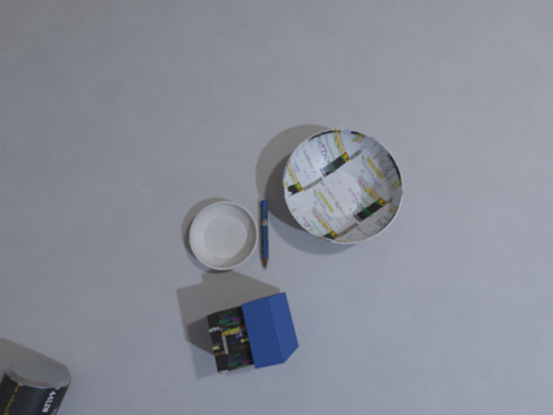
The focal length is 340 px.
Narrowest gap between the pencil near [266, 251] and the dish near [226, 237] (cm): 1
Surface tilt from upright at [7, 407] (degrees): 89
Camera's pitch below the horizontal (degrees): 76
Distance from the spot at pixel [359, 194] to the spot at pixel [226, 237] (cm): 21
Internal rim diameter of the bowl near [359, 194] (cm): 17
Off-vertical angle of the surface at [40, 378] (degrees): 1
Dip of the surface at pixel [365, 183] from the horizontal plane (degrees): 26
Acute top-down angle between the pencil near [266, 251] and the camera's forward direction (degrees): 2
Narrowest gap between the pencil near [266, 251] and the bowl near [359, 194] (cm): 4
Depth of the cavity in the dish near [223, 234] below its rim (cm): 2
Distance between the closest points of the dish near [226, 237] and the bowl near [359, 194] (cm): 5
